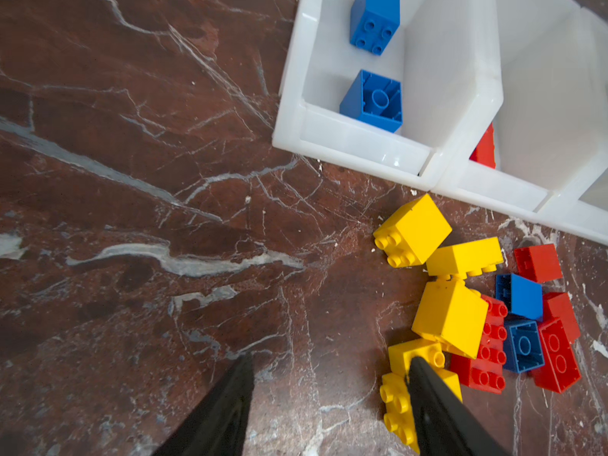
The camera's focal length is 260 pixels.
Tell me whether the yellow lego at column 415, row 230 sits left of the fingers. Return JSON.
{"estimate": false}

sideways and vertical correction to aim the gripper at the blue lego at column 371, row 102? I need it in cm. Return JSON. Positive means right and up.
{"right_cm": 3, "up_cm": 8}

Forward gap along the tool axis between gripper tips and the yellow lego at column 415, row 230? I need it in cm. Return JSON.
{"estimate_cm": 10}

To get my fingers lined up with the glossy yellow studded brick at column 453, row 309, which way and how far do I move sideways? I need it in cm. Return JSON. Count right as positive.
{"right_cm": 9}

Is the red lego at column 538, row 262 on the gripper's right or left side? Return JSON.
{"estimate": "right"}

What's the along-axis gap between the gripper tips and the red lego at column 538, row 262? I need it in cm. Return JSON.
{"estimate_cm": 14}

